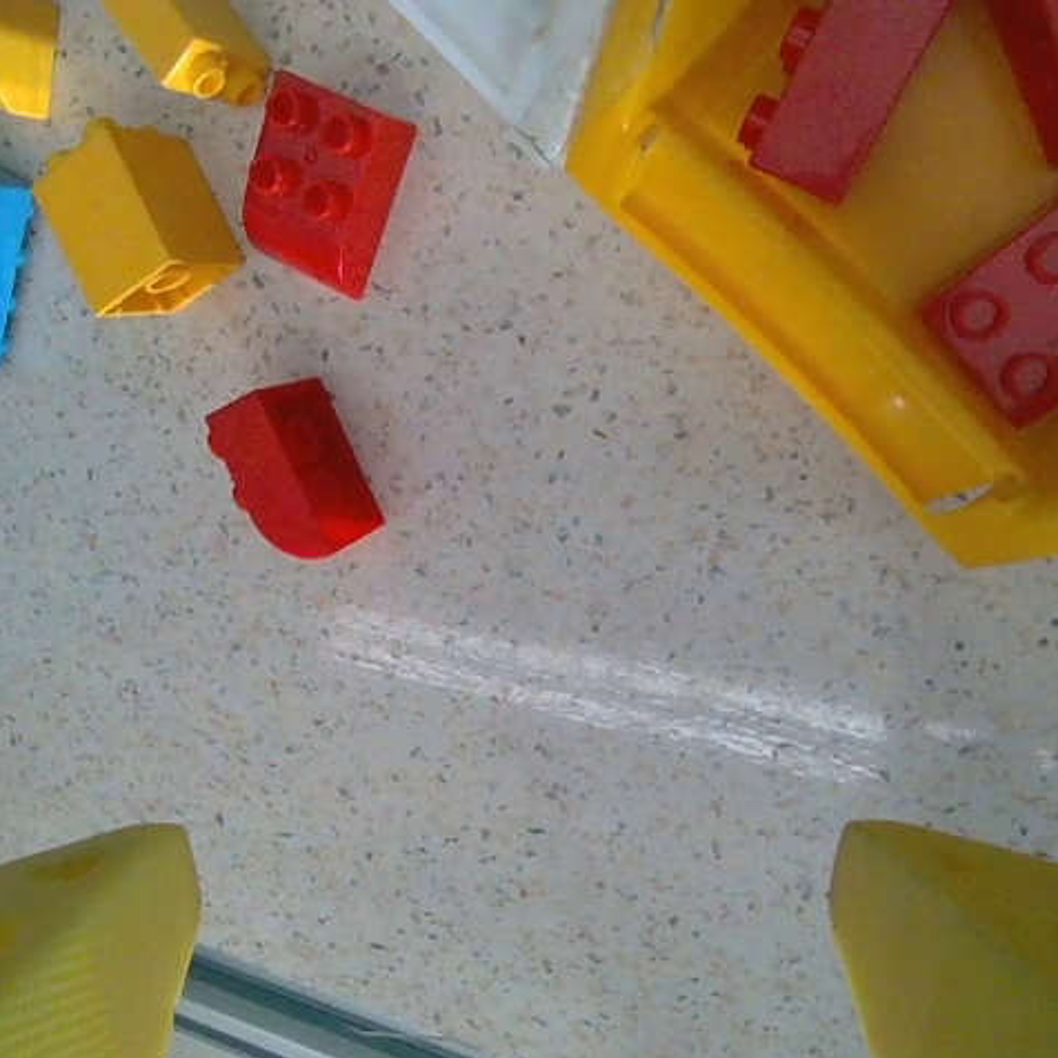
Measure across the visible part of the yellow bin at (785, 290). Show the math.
Physical size ≈ 7.0 cm
Edge pixels: (791, 384), (1035, 140)
Apparent size = sqrt((1035 - 791)^2 + (384 - 140)^2) = 345 px
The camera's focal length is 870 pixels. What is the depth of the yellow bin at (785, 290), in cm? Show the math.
Depth = focal length * physical size / apparent size = 870 * 7.0 / 345 = 17.7 cm
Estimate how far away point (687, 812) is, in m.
0.249
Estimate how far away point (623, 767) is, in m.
0.253
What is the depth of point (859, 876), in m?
0.087
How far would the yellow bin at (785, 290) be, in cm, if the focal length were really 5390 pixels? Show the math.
Depth = focal length * physical size / apparent size = 5390 * 7.0 / 345 = 109.4 cm
